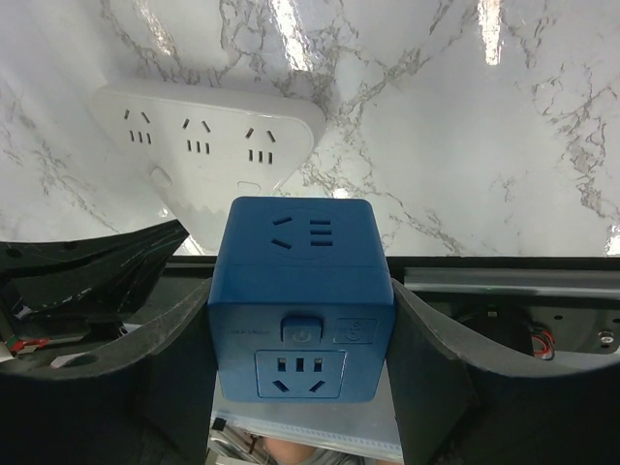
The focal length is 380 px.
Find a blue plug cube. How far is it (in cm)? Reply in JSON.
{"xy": [302, 310], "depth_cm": 11.6}
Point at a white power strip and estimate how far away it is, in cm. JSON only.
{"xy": [207, 145], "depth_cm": 23.8}
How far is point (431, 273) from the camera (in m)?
0.337
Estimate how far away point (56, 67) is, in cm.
26.6
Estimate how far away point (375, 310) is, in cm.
11.7
